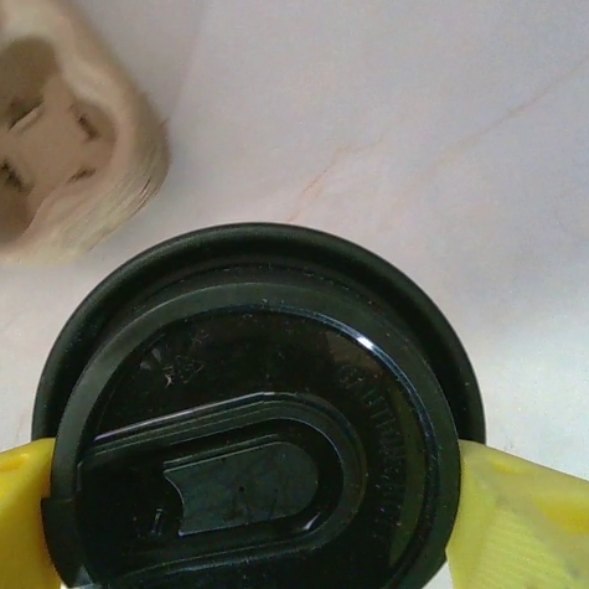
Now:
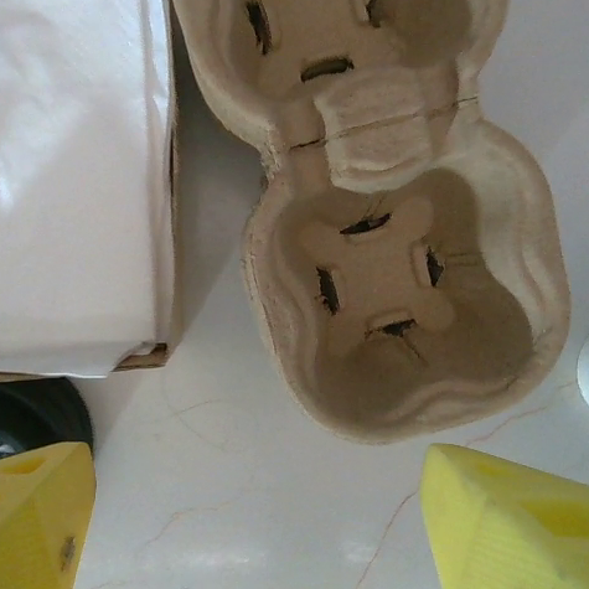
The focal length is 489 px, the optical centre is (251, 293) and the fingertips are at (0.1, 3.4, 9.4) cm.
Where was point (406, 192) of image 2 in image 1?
[35, 74]
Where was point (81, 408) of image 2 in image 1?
out of view
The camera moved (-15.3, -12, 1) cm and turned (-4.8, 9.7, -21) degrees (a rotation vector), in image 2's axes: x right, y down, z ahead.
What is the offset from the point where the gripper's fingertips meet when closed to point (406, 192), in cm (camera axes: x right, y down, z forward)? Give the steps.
Match in image 1: (35, 74)
Lens distortion: small
Without the rotation = (35, 74) rotated by (4.8, -9.7, 21) degrees = (33, -86)
Parallax in x = 33 - 406 = -373 px
Pixels from centre = 33 - 251 = -218 px
Depth = (focal length × move right - pixels from centre × move ahead) / parallax = (489 × (-15.3) - (-218) × 1) / (-373) = (-7481.7 - (-218)) / (-373) = -7263.7 / (-373) = 19.5 cm
Right of the camera = (x - centre x) × depth / focal length = (406 - 251) × 19.5 / 489 = 6.2 cm
Down from the camera = (y - centre y) × depth / focal length = (192 - 293) × 19.5 / 489 = -4.0 cm
Offset = (right, down, depth) - fingertips = (6.2, -4.0, 19.5) - (0.1, 3.4, 9.4) = (6.1, -7.4, 10.1) cm
Would the fingertips close on that exact spot? no
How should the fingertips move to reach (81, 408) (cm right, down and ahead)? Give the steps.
Match in image 1: out of view, so can't triangulate
Depth by eye ≈ 23.6 cm
Right of the camera = (x - centre x) × depth / focal length = (81 - 251) × 23.6 / 489 = -8.2 cm
Down from the camera = (y - centre y) × depth / focal length = (408 - 293) × 23.6 / 489 = 5.6 cm
Offset = (right, down, depth) - fingertips = (-8.2, 5.6, 23.6) - (0.1, 3.4, 9.4) = (-8.3, 2.2, 14.2) cm
Would the fingertips close on that exact spot? no
